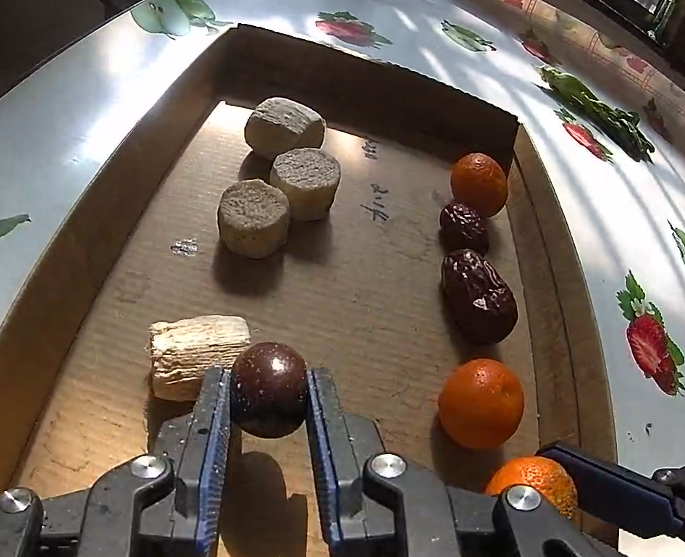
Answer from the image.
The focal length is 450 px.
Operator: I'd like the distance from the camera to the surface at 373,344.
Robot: 17 cm
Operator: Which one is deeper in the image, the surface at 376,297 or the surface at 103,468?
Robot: the surface at 376,297
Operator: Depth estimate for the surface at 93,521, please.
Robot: 6 cm
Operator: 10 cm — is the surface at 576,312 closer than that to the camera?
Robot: no
